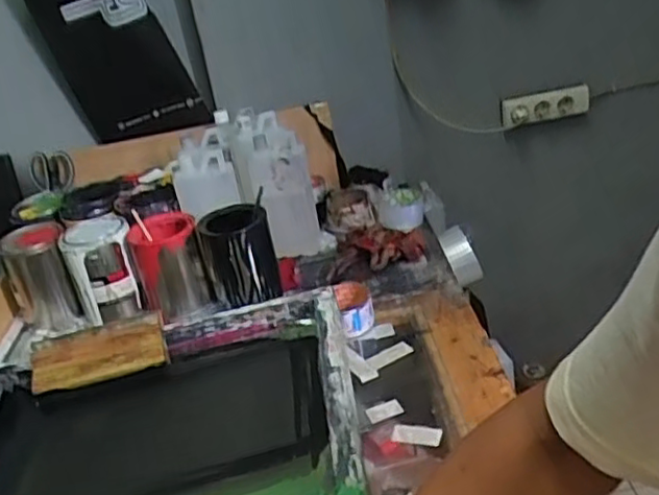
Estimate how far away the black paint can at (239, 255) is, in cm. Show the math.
Edges: (227, 206), (251, 305)
Actual size ≈ 16.3 cm
Size in pixels = √((251 − 227)² + (305 − 206)²) = 102 px
Focal length ≈ 680 px
Depth = focal length × actual size / size in pixels = 680 × 16.3 / 102 = 108.7 cm
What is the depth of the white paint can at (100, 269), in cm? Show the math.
Edges: (89, 219), (115, 320)
Actual size ≈ 16.9 cm
Size in pixels = √((115 − 89)² + (320 − 219)²) = 104 px
Depth = focal length × actual size / size in pixels = 680 × 16.9 / 104 = 110.5 cm
